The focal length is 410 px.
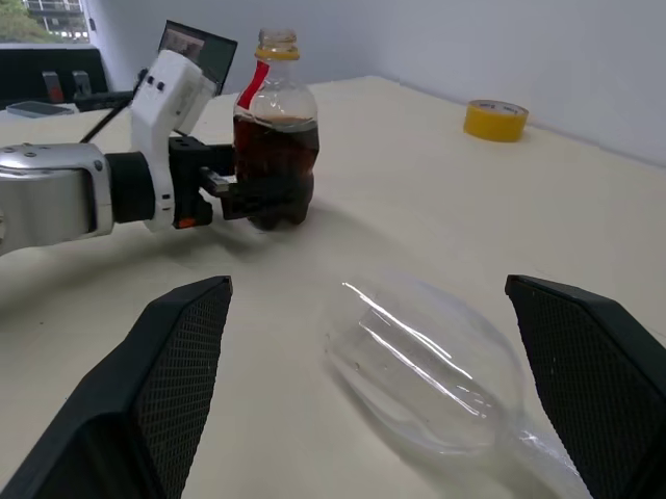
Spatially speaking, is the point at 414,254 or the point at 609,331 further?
the point at 414,254

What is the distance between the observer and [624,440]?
0.063 meters

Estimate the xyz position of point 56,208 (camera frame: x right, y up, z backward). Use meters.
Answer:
(-0.162, 0.024, -0.250)

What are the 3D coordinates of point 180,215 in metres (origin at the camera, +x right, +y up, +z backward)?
(-0.109, 0.024, -0.314)

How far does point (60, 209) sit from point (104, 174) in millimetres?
33

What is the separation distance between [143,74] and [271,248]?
0.162 meters

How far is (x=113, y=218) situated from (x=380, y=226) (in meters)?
0.230

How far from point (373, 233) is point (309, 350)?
0.520 ft

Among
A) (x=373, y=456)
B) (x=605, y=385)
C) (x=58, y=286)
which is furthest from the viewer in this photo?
(x=58, y=286)

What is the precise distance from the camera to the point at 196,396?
0.075 meters

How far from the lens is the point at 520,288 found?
96 mm

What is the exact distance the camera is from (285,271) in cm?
32.8

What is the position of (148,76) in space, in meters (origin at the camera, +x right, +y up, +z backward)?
(-0.121, 0.118, -0.284)

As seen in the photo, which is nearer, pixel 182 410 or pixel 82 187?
pixel 182 410

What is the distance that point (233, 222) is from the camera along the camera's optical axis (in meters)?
0.382

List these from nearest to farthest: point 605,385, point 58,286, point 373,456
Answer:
point 605,385, point 373,456, point 58,286

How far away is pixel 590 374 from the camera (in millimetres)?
71

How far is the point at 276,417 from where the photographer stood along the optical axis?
224 mm

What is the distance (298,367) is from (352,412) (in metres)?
0.043

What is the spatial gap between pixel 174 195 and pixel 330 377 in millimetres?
171

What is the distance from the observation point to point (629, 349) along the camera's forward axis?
2.52 inches

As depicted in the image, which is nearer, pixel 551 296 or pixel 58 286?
pixel 551 296

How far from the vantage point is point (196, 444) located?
7.5 cm
